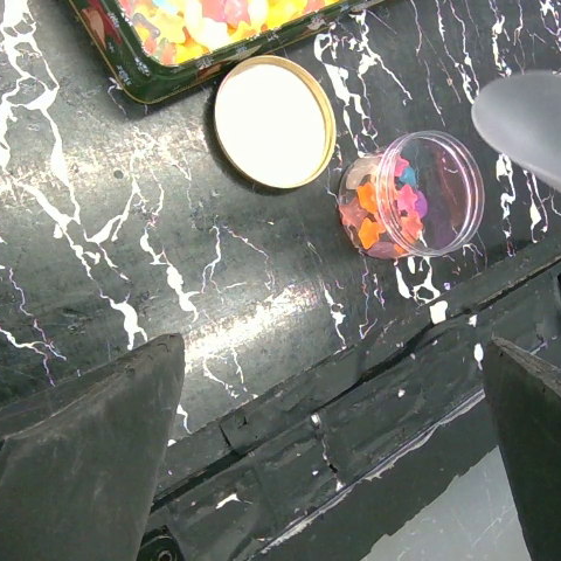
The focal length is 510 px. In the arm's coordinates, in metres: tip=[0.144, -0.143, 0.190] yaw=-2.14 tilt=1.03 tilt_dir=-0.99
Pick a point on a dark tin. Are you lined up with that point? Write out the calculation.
Dark tin: at (116, 64)
Going straight down, the gripper lands at: (166, 321)
Error right in the picture: about -0.032 m
Error up in the picture: about 0.141 m
Picture right, in the arm's axes = (cos(yaw), sin(yaw)) = (cos(-2.14), sin(-2.14)) = (-0.539, -0.842)
Picture up, in the arm's axes = (-sin(yaw), cos(yaw)) = (0.842, -0.539)
Move = error right * picture right + error up * picture up = -0.032 * (-0.539, -0.842) + 0.141 * (0.842, -0.539) = (0.136, -0.049) m
Goal = tip + move = (0.144, -0.143) + (0.136, -0.049) = (0.280, -0.192) m
Length of the move = sqrt(0.136^2 + (-0.049)^2) = 0.145 m
Lined up (within 0.02 m)? 0.145 >= 0.02, so no
